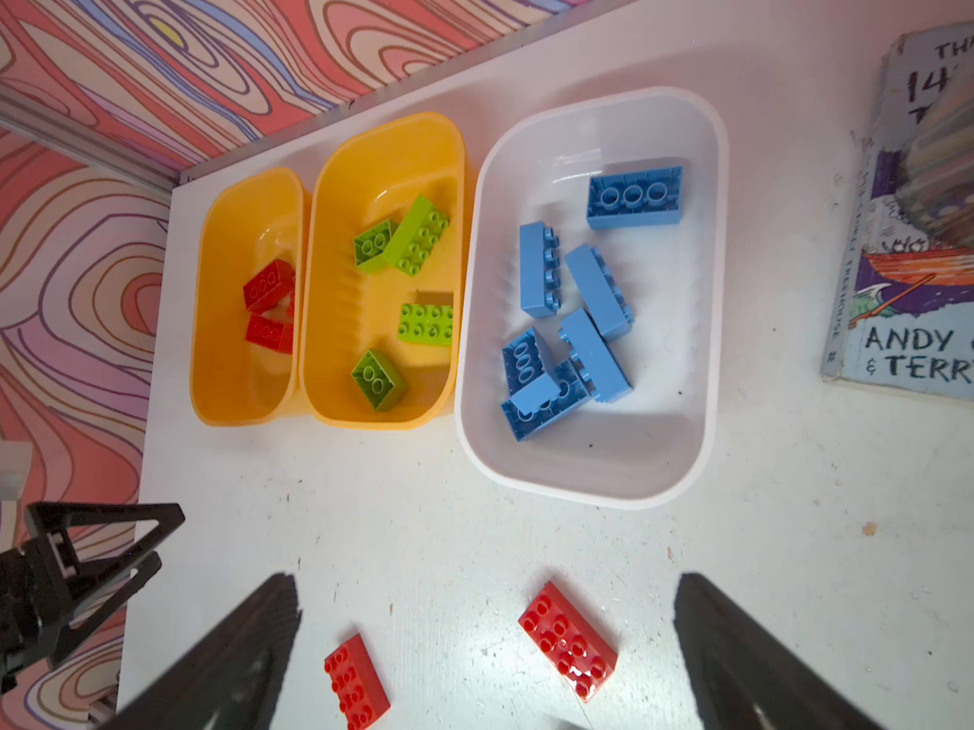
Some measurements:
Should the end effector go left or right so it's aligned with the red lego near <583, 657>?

For the red lego near <583, 657>, it's right.

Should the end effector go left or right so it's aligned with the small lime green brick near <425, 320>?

For the small lime green brick near <425, 320>, it's left.

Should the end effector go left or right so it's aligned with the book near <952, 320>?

For the book near <952, 320>, it's right.

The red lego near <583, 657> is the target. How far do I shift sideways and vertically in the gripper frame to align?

In the gripper frame, pointing the fingers straight at the red lego near <583, 657> calls for a shift of 7.2 cm right and 20.6 cm down.

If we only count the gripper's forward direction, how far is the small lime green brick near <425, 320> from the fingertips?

Estimated 28.2 cm.

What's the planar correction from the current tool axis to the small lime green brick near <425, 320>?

The sideways and vertical offset from the gripper's axis to the small lime green brick near <425, 320> is 4.6 cm left and 4.5 cm down.

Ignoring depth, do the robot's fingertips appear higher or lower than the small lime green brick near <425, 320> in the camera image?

In the camera image, the robot's fingertips appear lower than the small lime green brick near <425, 320>.

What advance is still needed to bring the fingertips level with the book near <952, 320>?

The book near <952, 320> is 13.8 cm ahead.

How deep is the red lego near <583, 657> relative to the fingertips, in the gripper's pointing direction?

About 10.3 cm, forward only.

